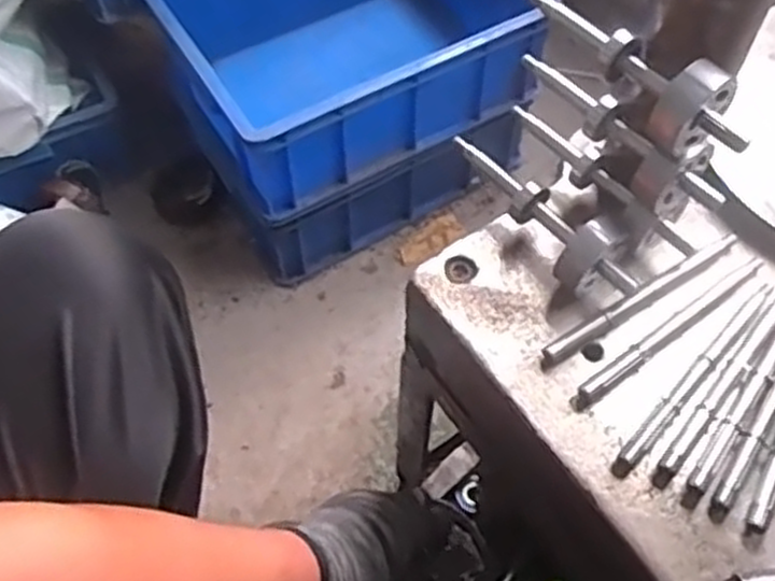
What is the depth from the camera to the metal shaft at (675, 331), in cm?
53.3
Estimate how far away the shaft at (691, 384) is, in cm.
51.7
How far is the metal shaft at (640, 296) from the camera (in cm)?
54.3
